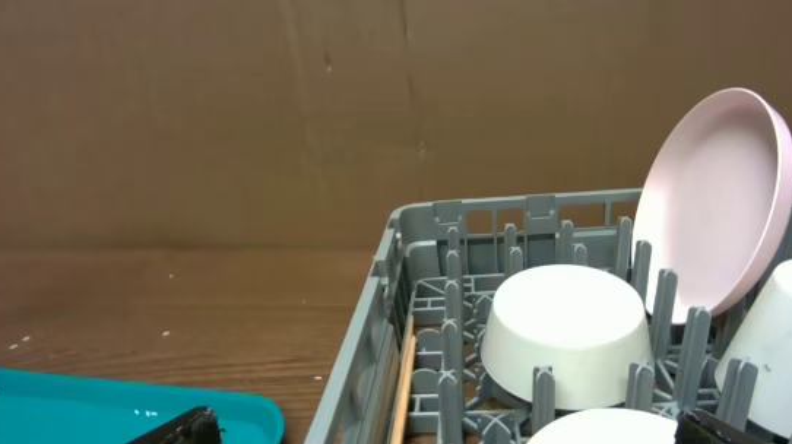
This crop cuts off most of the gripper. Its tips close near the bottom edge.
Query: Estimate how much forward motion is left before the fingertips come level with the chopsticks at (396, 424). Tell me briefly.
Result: Approximately 6.7 inches.
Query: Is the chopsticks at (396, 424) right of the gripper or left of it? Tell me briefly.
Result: Should be left.
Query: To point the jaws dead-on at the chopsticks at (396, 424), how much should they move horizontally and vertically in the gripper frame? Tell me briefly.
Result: You'd move 1.3 inches to the left and 6.2 inches down.
